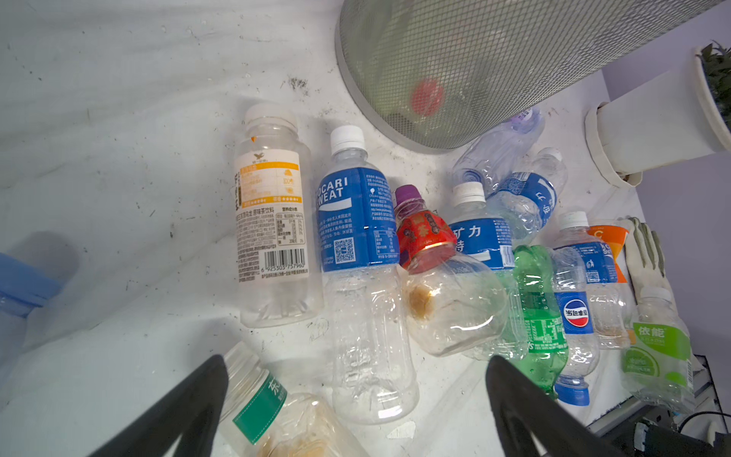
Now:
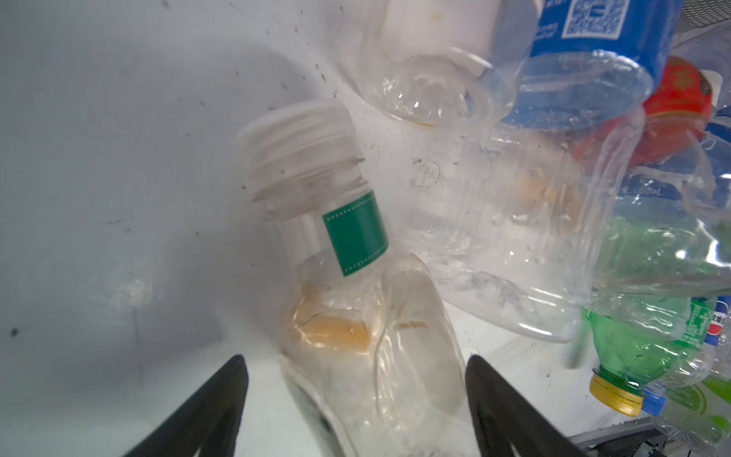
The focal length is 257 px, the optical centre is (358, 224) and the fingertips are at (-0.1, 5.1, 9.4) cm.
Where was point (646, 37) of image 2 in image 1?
[368, 255]
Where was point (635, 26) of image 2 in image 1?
[361, 253]
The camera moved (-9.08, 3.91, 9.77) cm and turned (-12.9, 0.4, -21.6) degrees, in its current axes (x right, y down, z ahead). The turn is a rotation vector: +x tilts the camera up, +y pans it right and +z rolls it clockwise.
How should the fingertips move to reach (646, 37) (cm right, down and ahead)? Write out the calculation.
In image 1: (368, 255)
Lens distortion: small
With the camera's turn undone = (368, 255) rotated by (12.9, -0.4, 21.6) degrees = (365, 199)
Disparity in x = 365 - 646 = -281 px
Pixels from centre = 365 - 358 = 7 px
Depth = (focal length × move right - pixels from centre × move ahead) / disparity = (257 × (-9.08) - 7 × 9.77) / (-281) = (-2333.56 - 68.39) / (-281) = -2401.95 / (-281) = 8.5 cm
Right of the camera ≈ 9.6 cm
Down from the camera ≈ -5.8 cm
Offset = (right, down, depth) - fingertips = (9.6, -5.8, 8.5) - (-0.1, 5.1, 9.4) = (9.7, -10.9, -0.9) cm
If I closed now, would that point be between the fingertips? no
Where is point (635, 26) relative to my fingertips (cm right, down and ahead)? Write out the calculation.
In image 1: (361, 253)
Lens distortion: small
With the camera's turn undone = (361, 253) rotated by (12.9, -0.4, 21.6) degrees = (359, 195)
Disparity in x = 359 - 635 = -276 px
Pixels from centre = 359 - 358 = 1 px
Depth = (focal length × move right - pixels from centre × move ahead) / disparity = (257 × (-9.08) - 1 × 9.77) / (-276) = (-2333.56 - 9.77) / (-276) = -2343.33 / (-276) = 8.5 cm
Right of the camera ≈ 9.2 cm
Down from the camera ≈ -6.1 cm
Offset = (right, down, depth) - fingertips = (9.2, -6.1, 8.5) - (-0.1, 5.1, 9.4) = (9.3, -11.2, -0.9) cm
If I closed now, would that point be between the fingertips? no
